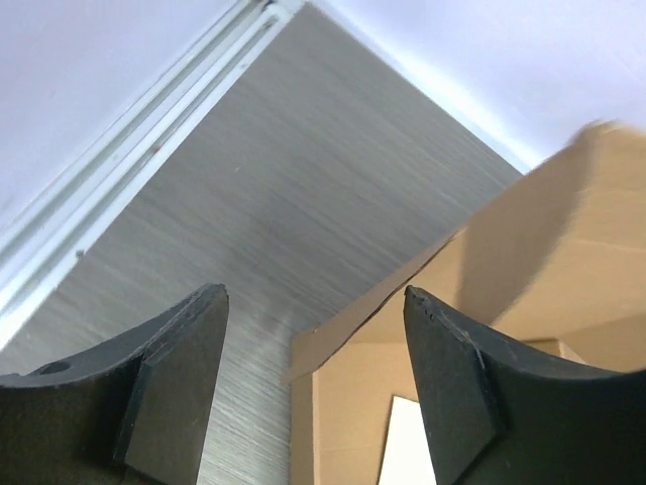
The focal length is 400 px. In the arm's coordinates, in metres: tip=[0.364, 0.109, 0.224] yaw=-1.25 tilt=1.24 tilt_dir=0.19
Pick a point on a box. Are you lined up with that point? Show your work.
Box: at (570, 302)
Going straight down, the gripper lands at: (223, 344)
Error right in the picture ≈ 0.217 m
Error up in the picture ≈ 0.022 m
Picture right, in the arm's axes = (cos(yaw), sin(yaw)) = (cos(-1.25), sin(-1.25)) = (0.315, -0.949)
Picture up, in the arm's axes = (-sin(yaw), cos(yaw)) = (0.949, 0.315)
Move = error right × picture right + error up × picture up = 0.217 × (0.315, -0.949) + 0.022 × (0.949, 0.315) = (0.089, -0.199) m
Target = tip + move = (0.364, 0.109) + (0.089, -0.199) = (0.453, -0.090) m
Length of the move = √(0.089² + (-0.199)²) = 0.218 m
Lined up (within 0.02 m)? 0.218 ≥ 0.02, so no
